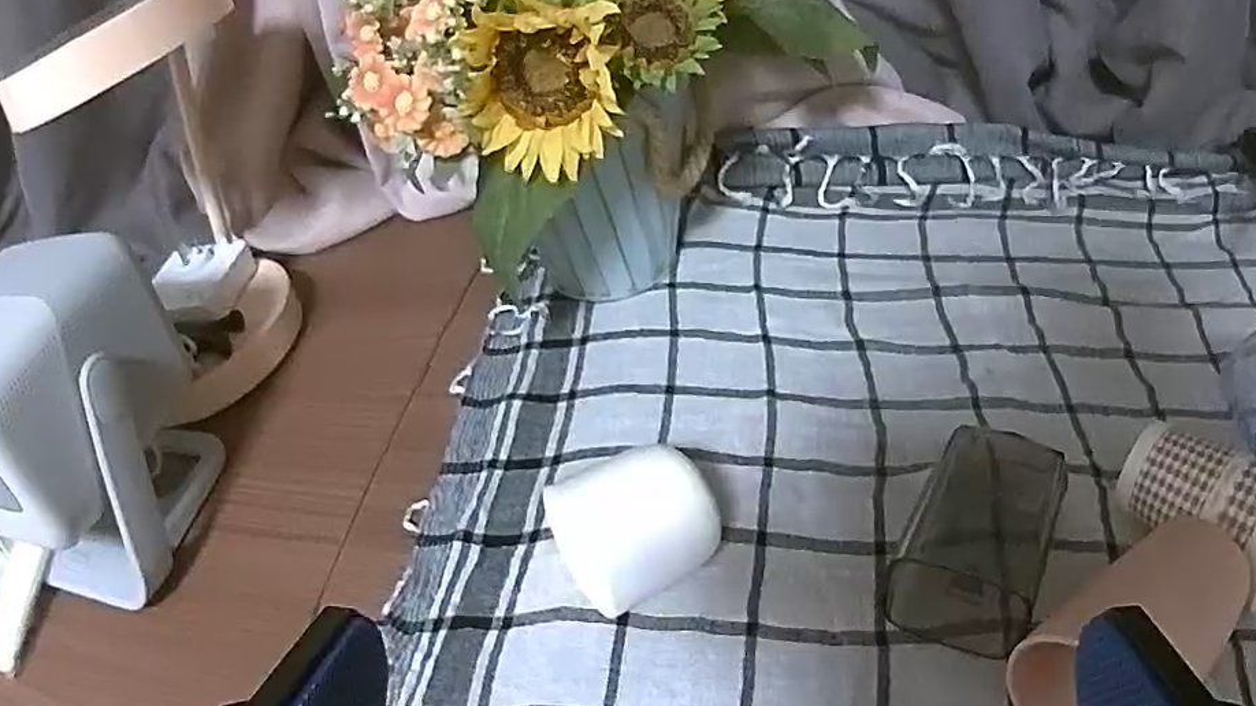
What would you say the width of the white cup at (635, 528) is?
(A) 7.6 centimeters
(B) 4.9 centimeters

(A) 7.6 centimeters

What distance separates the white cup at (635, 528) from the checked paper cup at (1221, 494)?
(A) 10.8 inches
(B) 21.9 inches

(A) 10.8 inches

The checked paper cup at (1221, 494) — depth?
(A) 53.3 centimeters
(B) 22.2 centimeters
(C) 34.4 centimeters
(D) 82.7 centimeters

(C) 34.4 centimeters

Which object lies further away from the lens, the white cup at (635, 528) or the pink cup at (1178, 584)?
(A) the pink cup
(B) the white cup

(B) the white cup

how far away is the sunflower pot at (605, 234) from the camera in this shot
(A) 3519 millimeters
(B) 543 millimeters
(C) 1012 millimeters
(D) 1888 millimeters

(B) 543 millimeters

